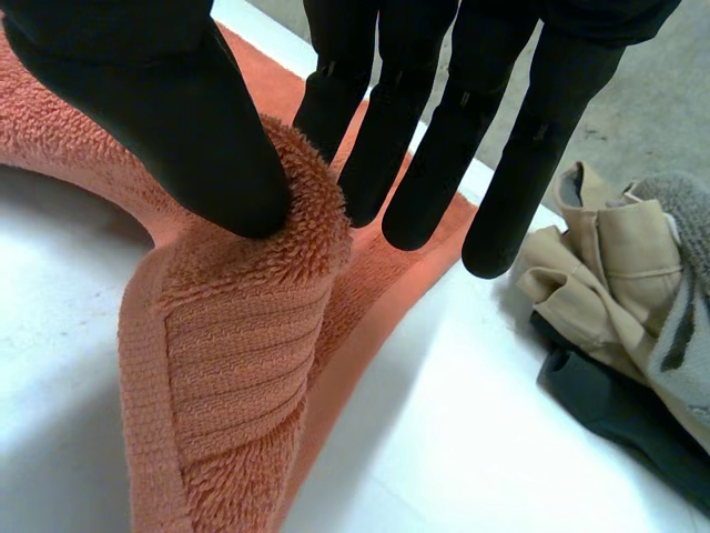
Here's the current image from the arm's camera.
Estimate the camera's range to point (x=336, y=108). (Unit: cm)
13.0 cm
What's the camera's distance to point (x=454, y=425) in cm?
18.6 cm
what depth is point (x=19, y=204) at
(Unit: cm)
15.2 cm
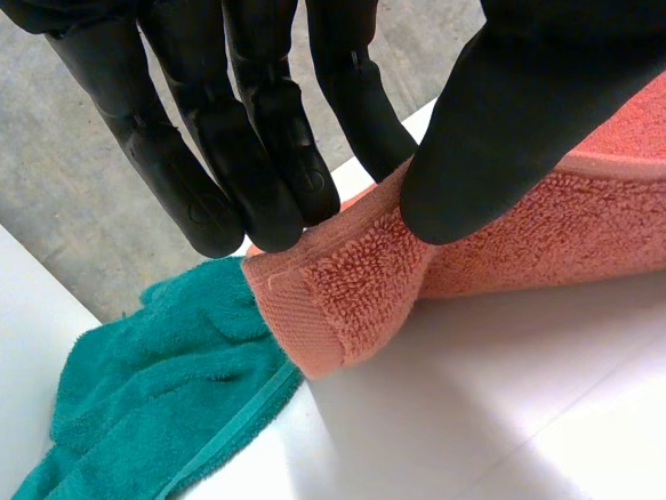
Estimate the camera's range to point (x=35, y=388). (Unit: cm)
40.9 cm
What's the camera's distance to point (x=649, y=335) in cm?
17.5 cm
what depth is point (x=253, y=198) at
(Unit: cm)
11.8 cm
